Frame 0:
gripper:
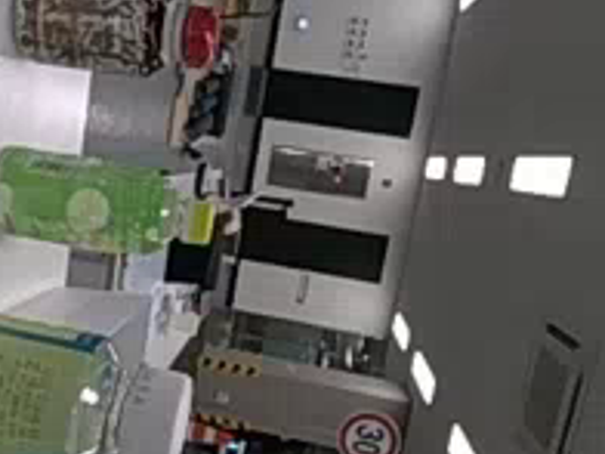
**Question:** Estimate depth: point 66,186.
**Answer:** 0.43 meters

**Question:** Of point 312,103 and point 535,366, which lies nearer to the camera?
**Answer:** point 535,366

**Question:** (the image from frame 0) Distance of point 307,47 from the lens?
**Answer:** 9.06 meters

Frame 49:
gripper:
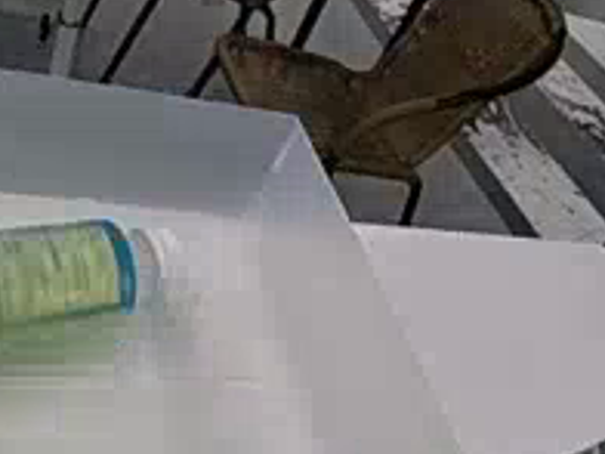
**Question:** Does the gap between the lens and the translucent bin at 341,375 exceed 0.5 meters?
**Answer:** no

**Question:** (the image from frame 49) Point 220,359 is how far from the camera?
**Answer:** 0.36 meters

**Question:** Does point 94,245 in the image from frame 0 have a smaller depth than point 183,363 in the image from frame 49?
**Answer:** no

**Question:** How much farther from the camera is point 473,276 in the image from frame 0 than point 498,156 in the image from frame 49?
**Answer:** 3.93 meters

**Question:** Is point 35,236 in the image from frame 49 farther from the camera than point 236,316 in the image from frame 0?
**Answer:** no

